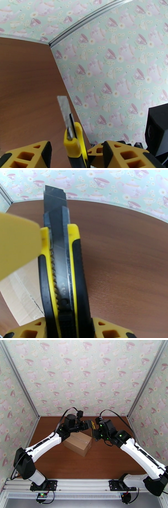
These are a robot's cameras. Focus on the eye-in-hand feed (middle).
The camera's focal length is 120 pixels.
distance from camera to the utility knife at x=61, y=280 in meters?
~0.071m
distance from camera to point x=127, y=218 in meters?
~0.450m
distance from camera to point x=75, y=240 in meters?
~0.073m
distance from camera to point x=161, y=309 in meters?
~0.290m
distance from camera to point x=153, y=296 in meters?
~0.314m
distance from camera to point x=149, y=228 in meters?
~0.423m
